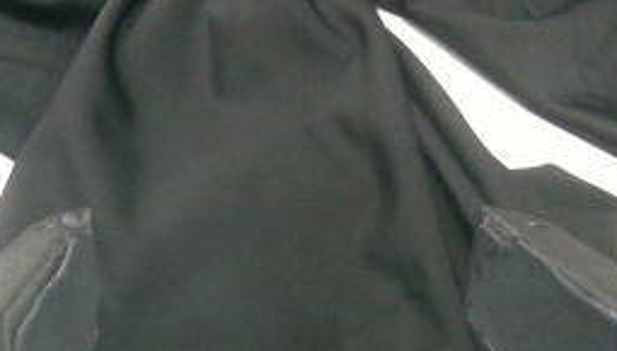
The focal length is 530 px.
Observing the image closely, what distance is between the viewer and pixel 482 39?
236 mm

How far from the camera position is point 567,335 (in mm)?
79

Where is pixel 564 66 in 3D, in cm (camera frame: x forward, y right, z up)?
(24.4, 10.7, 4.6)

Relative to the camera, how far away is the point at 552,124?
0.751 ft

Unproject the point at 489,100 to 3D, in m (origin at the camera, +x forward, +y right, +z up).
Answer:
(0.226, 0.072, 0.030)

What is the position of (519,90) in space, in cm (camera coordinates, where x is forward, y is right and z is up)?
(23.0, 8.4, 3.4)

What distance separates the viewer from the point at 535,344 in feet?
0.277

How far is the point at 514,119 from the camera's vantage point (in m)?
0.224

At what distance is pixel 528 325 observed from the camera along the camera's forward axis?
0.282ft

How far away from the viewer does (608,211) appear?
209 millimetres

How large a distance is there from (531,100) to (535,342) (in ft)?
0.538

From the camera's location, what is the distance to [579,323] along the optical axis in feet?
0.251

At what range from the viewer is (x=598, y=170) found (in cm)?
22.2
